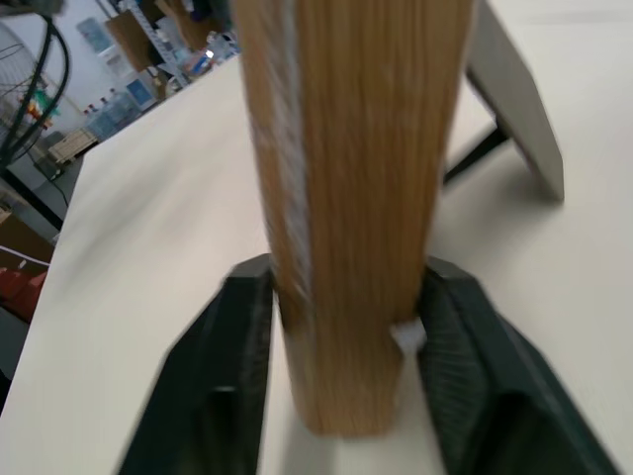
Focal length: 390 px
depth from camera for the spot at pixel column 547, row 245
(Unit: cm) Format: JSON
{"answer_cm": 12.2}
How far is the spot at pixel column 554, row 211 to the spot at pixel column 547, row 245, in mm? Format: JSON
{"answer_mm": 15}
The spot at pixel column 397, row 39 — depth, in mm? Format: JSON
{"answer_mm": 55}
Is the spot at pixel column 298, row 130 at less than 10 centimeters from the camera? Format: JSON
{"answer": true}
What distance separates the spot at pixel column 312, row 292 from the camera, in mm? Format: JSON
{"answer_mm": 74}
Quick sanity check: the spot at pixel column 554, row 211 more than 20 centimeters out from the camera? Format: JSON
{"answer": false}
